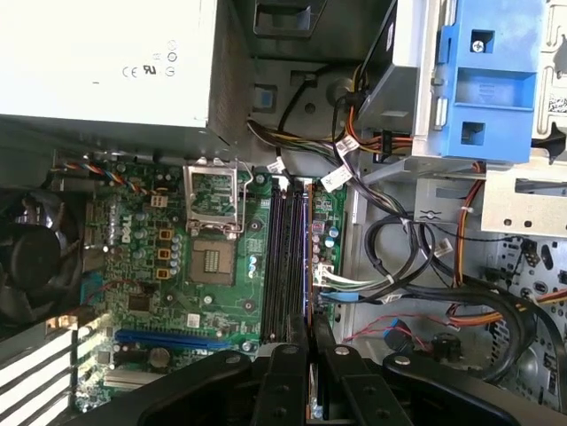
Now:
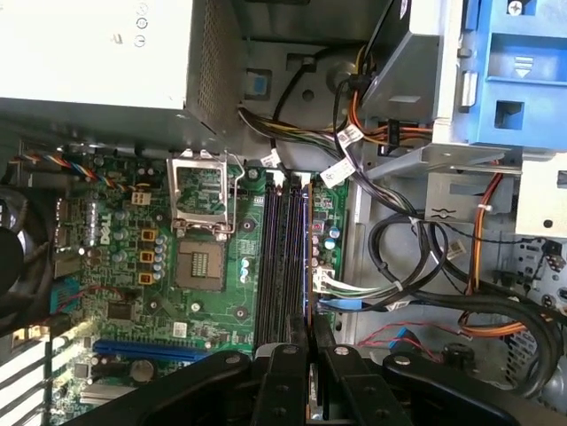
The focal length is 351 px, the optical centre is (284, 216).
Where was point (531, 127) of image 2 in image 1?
[491, 143]
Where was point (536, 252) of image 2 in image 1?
[516, 250]
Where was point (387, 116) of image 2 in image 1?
[381, 127]
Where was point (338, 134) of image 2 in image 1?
[337, 144]
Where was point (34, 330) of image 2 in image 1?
[63, 319]
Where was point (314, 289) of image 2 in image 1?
[316, 284]
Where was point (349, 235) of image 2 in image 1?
[347, 234]
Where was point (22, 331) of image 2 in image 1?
[53, 320]
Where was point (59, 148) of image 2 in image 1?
[85, 156]
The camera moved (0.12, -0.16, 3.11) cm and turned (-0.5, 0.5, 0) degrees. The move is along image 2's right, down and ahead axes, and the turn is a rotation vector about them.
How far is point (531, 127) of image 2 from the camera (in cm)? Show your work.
Match in image 1: (491, 143)
Lens distortion: small
With the camera's turn undone = (491, 143) rotated by (0.5, -0.5, 0) degrees = (487, 140)
Parallax in x = 487 - 531 = -44 px
Pixels from centre = 487 - 284 = 203 px
Depth = (focal length × move right - pixels from centre × move ahead) / parallax = (351 × 0.12 - 203 × 3.11) / (-44) = (42.12 - 631.33) / (-44) = -589.21 / (-44) = 13.4 cm
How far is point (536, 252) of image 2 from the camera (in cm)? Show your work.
Match in image 1: (516, 250)
Lens distortion: small
With the camera's turn undone = (516, 250) rotated by (0.5, -0.5, 0) degrees = (511, 247)
Parallax in x = 511 - 536 = -25 px
Pixels from centre = 511 - 284 = 227 px
Depth = (focal length × move right - pixels from centre × move ahead) / parallax = (351 × 0.12 - 227 × 3.11) / (-25) = (42.12 - 705.97) / (-25) = -663.85 / (-25) = 26.6 cm
